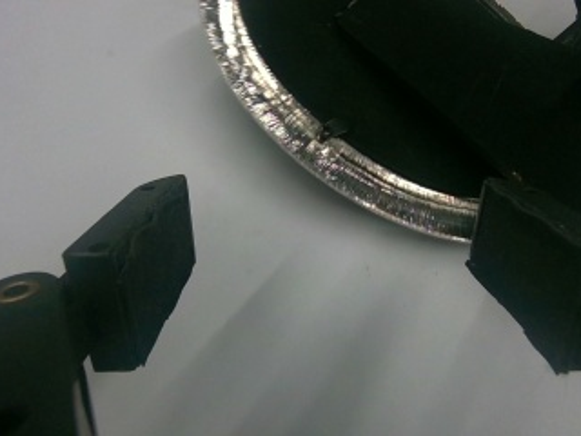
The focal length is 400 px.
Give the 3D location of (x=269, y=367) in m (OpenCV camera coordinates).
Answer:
(-0.006, 0.045, 0.118)

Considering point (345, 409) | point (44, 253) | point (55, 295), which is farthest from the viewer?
point (44, 253)

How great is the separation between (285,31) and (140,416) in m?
0.139

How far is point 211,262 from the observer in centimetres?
13.6

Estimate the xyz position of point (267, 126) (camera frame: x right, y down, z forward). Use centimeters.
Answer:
(-0.8, -3.2, 14.0)

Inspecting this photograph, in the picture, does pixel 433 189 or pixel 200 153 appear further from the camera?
pixel 200 153

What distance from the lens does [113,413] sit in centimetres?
10.9

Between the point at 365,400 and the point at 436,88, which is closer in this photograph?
the point at 365,400

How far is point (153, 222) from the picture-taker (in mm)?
85

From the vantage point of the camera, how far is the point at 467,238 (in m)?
0.137

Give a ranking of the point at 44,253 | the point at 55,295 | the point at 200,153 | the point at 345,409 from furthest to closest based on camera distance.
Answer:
the point at 200,153, the point at 44,253, the point at 345,409, the point at 55,295

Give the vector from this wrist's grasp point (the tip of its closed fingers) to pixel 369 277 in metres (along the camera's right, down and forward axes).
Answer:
(0.018, 0.025, 0.029)

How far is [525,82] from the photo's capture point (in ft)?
0.441

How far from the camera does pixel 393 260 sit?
0.140 metres

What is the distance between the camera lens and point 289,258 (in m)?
0.138

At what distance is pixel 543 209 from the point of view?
0.265 feet

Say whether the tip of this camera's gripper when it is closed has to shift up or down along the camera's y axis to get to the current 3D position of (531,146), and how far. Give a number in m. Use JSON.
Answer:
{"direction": "up", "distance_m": 0.021}

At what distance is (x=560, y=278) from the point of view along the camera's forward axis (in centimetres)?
7.3

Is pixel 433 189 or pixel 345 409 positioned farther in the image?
pixel 433 189

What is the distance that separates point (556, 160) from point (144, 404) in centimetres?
15.2

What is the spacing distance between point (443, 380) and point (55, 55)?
0.705 feet

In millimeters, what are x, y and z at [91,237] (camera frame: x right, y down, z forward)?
(-37, 4, 76)

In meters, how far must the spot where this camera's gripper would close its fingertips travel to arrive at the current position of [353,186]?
0.034

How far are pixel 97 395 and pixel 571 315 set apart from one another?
4.63 inches

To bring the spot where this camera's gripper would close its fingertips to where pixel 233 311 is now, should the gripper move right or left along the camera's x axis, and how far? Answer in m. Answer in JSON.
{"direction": "left", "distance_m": 0.028}

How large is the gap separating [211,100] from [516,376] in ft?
0.524

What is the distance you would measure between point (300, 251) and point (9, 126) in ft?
0.424
